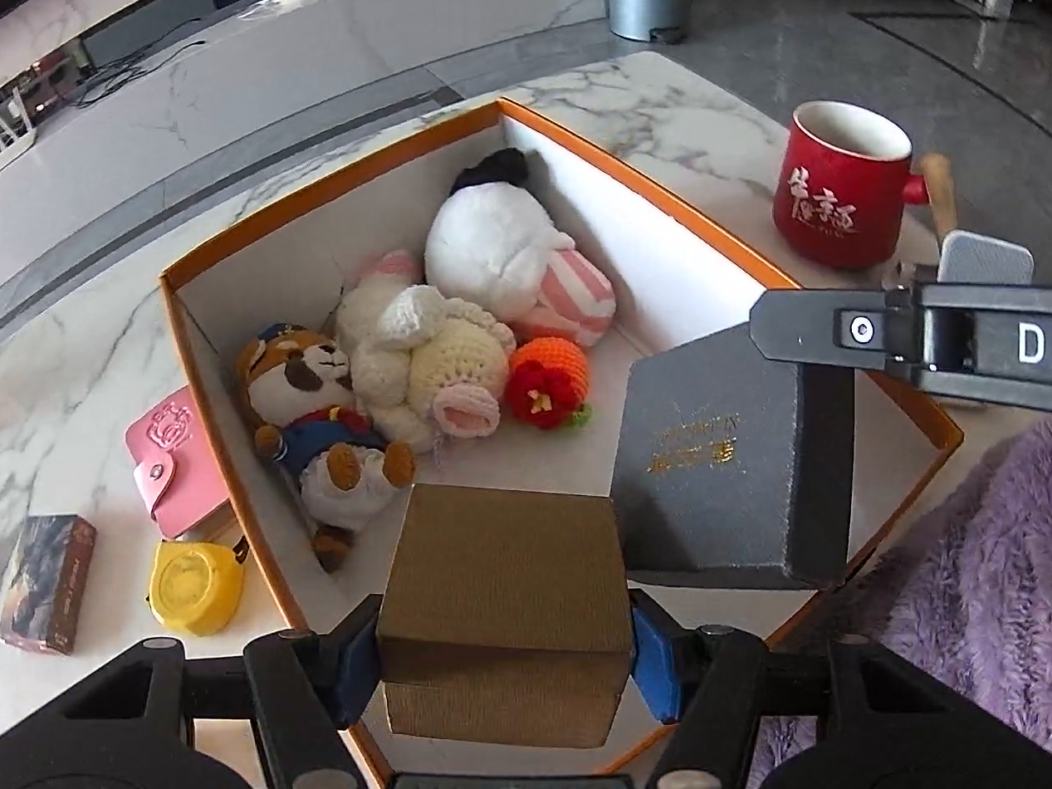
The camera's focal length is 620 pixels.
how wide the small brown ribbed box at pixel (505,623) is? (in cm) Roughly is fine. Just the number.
5
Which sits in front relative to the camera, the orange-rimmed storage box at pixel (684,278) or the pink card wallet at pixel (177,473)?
orange-rimmed storage box
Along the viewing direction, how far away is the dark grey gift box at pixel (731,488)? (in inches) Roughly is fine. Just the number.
6
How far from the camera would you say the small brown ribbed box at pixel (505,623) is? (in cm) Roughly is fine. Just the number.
12
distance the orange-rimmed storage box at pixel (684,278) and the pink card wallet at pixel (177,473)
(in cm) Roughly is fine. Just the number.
29
